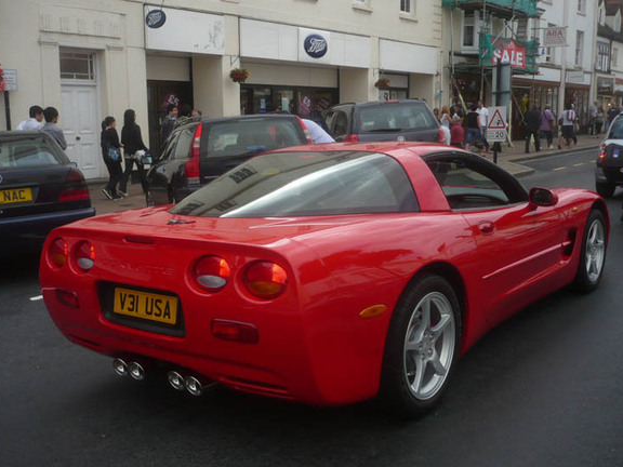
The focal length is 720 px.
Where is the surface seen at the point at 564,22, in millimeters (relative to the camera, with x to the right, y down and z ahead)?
(13681, -11455, 38638)

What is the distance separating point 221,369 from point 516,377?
5.93ft

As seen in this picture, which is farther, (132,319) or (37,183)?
(37,183)

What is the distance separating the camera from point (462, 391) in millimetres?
3810

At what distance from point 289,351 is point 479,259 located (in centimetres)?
147

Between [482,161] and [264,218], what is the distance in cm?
181

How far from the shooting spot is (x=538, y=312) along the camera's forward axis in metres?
5.24

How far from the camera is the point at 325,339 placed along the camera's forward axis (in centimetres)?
290

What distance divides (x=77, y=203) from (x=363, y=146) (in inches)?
159

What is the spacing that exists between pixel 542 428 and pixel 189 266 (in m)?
1.79

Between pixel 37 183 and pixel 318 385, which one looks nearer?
pixel 318 385

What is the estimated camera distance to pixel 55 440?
11.0ft

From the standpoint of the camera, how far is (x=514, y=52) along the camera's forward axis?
3029 cm

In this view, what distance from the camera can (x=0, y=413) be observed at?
369cm

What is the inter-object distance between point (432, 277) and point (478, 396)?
2.47 ft

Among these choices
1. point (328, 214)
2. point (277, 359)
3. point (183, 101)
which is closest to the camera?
point (277, 359)

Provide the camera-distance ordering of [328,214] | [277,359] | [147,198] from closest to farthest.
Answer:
[277,359]
[328,214]
[147,198]

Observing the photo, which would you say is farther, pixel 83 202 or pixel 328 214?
pixel 83 202

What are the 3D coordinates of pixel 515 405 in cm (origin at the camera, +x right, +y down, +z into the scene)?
(103, 87, 359)

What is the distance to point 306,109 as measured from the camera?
23.2m

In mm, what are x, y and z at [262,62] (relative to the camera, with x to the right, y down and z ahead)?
(-1431, -4988, 20844)

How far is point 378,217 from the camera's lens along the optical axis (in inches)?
138

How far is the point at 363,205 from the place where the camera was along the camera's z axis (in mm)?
3626
